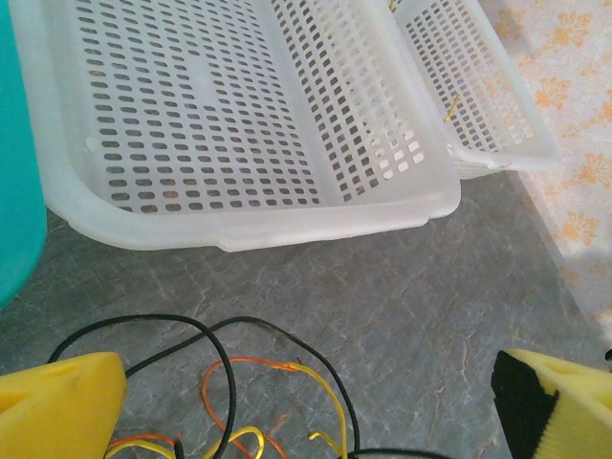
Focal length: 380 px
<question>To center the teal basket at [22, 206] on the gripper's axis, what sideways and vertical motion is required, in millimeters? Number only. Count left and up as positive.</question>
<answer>[+83, +31]</answer>
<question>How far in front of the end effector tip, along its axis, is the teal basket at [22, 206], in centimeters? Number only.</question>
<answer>3.0</answer>
